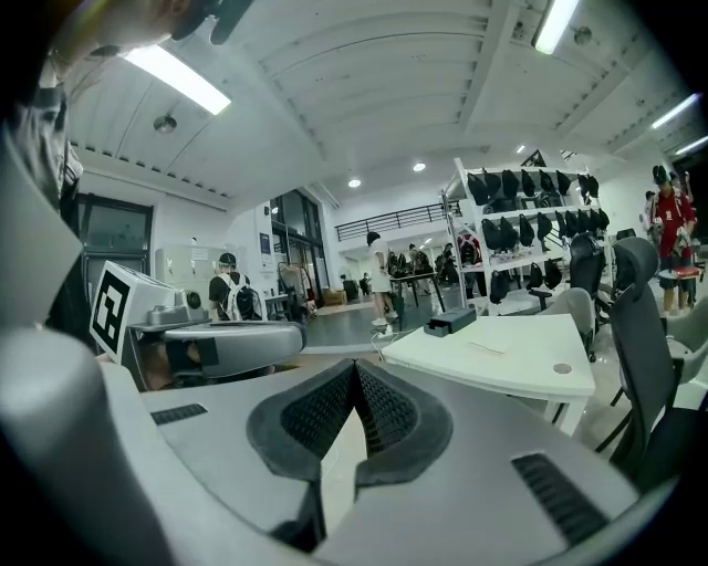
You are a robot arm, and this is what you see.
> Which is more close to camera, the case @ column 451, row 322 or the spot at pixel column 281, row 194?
the case @ column 451, row 322
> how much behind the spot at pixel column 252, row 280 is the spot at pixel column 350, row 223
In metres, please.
about 3.74 m
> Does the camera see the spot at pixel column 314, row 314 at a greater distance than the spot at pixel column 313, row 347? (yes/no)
yes
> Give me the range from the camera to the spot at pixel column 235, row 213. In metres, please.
about 2.57 m
